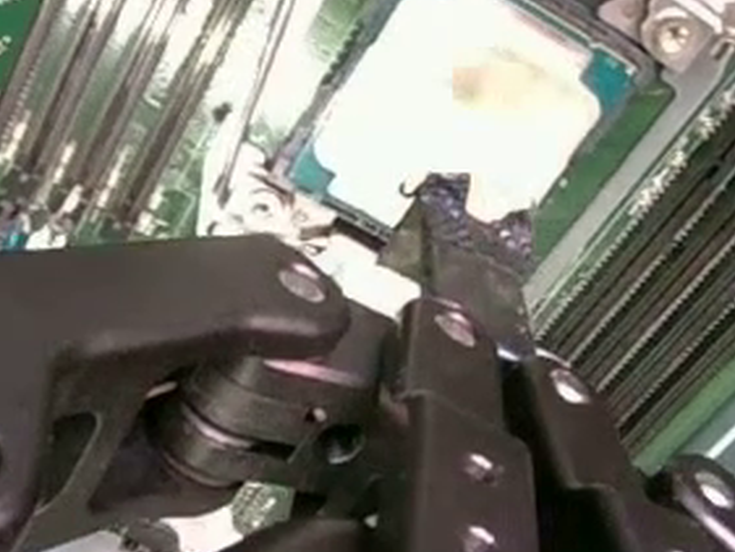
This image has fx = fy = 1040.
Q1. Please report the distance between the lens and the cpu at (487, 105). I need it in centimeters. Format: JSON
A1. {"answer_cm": 19.3}

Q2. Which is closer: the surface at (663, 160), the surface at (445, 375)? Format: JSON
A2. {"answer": "surface at (445, 375)"}

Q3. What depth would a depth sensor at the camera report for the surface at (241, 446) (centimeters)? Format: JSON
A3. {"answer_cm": 10.9}

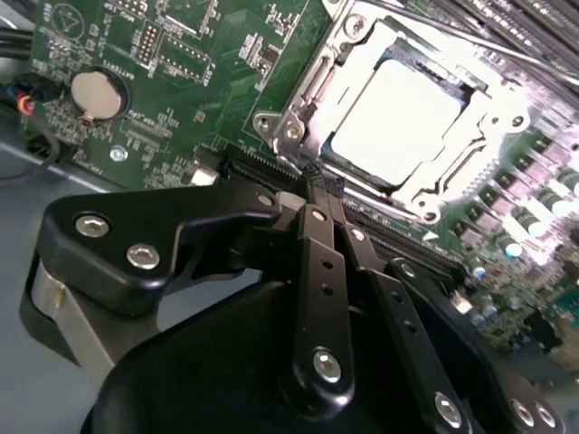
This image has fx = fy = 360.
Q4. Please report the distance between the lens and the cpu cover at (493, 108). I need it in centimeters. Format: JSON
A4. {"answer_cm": 14.7}

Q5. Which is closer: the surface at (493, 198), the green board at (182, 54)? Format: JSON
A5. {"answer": "green board at (182, 54)"}

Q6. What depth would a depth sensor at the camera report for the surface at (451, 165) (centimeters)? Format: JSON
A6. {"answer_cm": 15.9}

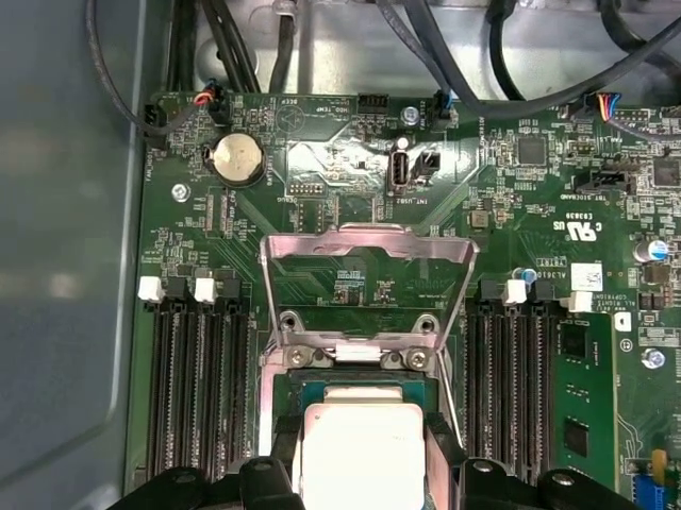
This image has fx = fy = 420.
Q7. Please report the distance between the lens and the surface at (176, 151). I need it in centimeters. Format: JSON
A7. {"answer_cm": 17.6}

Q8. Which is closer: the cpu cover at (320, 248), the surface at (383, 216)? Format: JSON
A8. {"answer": "cpu cover at (320, 248)"}

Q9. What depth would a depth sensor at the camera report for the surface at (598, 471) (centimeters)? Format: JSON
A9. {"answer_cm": 14.1}

